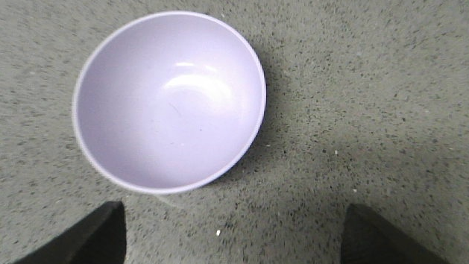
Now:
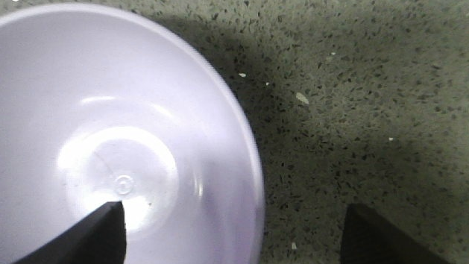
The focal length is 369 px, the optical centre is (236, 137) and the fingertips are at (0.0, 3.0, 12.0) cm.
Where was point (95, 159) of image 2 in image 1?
[171, 103]
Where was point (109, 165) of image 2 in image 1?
[179, 106]
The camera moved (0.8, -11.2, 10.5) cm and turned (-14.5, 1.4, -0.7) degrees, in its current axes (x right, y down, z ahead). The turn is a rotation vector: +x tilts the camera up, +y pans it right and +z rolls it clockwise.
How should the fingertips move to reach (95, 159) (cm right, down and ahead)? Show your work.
In image 1: (171, 103)
Lens distortion: small
With the camera's turn undone = (171, 103) rotated by (14.5, -1.4, 0.7) degrees = (159, 3)
Disparity in y = 3 - 159 = -156 px
Pixels from centre = 3 - 137 = -134 px
Depth = (focal length × move down - pixels from centre × move ahead) / disparity = (369 × (-11.2) - (-134) × 10.5) / (-156) = (-4132.8 - (-1407)) / (-156) = -2725.8 / (-156) = 17.5 cm
Right of the camera = (x - centre x) × depth / focal length = (95 - 236) × 17.5 / 369 = -6.7 cm
Down from the camera = (y - centre y) × depth / focal length = (159 - 137) × 17.5 / 369 = 1.0 cm
From the fingertips = (right, down, depth) - fingertips = (-6.7, 1.0, 17.5) - (0.0, 3.0, 12.0) = (-6.7, -2.0, 5.5) cm
Is that point where the fingertips would close? no
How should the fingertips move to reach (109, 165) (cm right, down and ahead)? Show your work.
In image 1: (179, 106)
Lens distortion: small
With the camera's turn undone = (179, 106) rotated by (14.5, -1.4, 0.7) degrees = (167, 7)
Disparity in y = 7 - 165 = -158 px
Pixels from centre = 7 - 137 = -130 px
Depth = (focal length × move down - pixels from centre × move ahead) / disparity = (369 × (-11.2) - (-130) × 10.5) / (-158) = (-4132.8 - (-1365)) / (-158) = -2767.8 / (-158) = 17.5 cm
Right of the camera = (x - centre x) × depth / focal length = (109 - 236) × 17.5 / 369 = -6.0 cm
Down from the camera = (y - centre y) × depth / focal length = (165 - 137) × 17.5 / 369 = 1.3 cm
From the fingertips = (right, down, depth) - fingertips = (-6.0, 1.3, 17.5) - (0.0, 3.0, 12.0) = (-6.0, -1.7, 5.5) cm
Is that point where the fingertips would close? no
